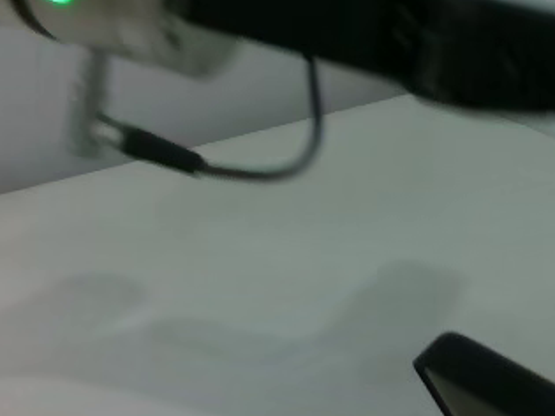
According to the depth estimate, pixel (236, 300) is 0.56 m from the camera.
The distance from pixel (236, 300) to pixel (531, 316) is 0.15 m.
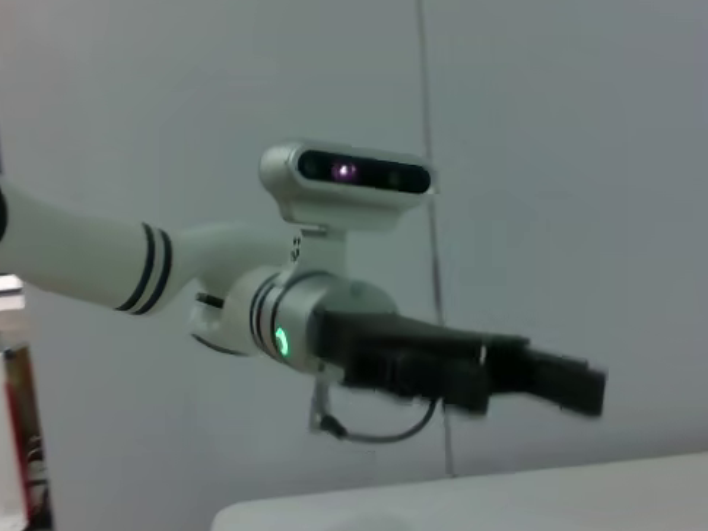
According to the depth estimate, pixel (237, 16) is 0.79 m from the camera.
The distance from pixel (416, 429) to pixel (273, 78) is 0.36 m.
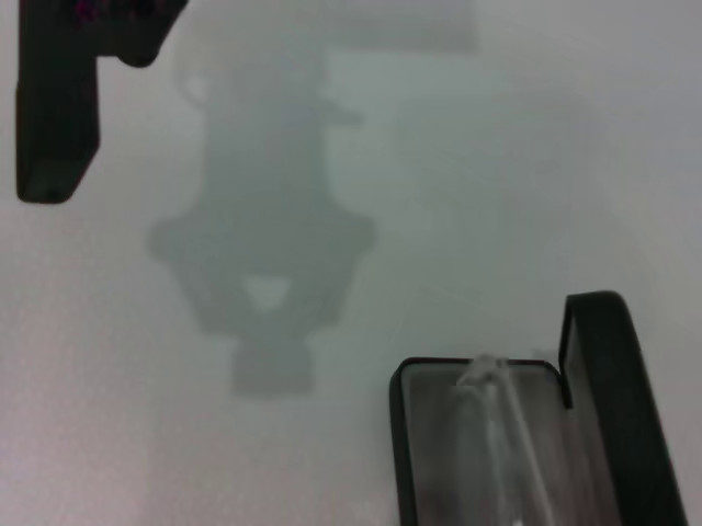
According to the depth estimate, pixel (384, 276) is 0.29 m from the camera.
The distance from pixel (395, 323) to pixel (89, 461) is 0.13 m.
